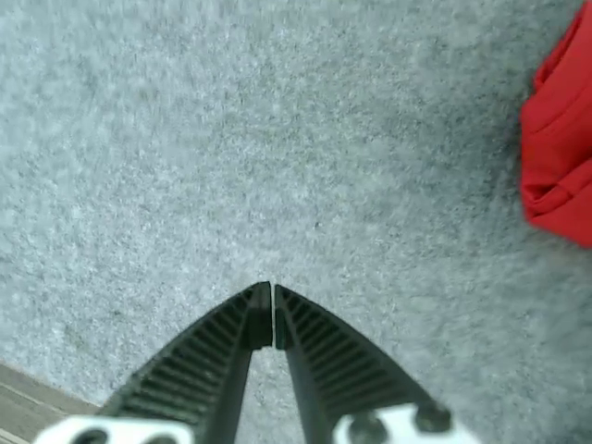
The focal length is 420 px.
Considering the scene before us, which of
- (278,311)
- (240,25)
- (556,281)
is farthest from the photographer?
(240,25)

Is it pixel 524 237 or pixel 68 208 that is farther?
pixel 68 208

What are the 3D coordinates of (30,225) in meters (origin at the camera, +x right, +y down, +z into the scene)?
(-0.200, 0.002, 0.317)

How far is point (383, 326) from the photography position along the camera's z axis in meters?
0.265

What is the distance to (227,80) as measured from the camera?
27.2 centimetres

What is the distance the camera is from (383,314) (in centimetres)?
26.5

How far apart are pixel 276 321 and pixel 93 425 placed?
58mm

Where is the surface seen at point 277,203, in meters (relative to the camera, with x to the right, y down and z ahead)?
(-0.011, -0.013, 0.273)

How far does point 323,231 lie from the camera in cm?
26.8

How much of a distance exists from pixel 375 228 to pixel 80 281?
220 millimetres

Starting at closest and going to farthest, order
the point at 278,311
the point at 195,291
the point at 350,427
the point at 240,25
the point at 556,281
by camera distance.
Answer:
1. the point at 350,427
2. the point at 278,311
3. the point at 556,281
4. the point at 240,25
5. the point at 195,291

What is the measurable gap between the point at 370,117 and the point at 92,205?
0.675 feet

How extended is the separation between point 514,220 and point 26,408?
1329 millimetres

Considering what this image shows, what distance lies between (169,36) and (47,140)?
0.120 metres

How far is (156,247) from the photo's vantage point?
0.296m

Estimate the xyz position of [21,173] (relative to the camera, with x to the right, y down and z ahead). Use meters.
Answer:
(-0.205, -0.037, 0.314)

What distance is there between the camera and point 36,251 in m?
0.318

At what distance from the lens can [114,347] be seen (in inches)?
12.25

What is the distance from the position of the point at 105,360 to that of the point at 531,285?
0.968 ft

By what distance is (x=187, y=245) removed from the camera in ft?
0.953

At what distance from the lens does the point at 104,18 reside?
0.938ft

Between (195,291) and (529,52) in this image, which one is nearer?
(529,52)
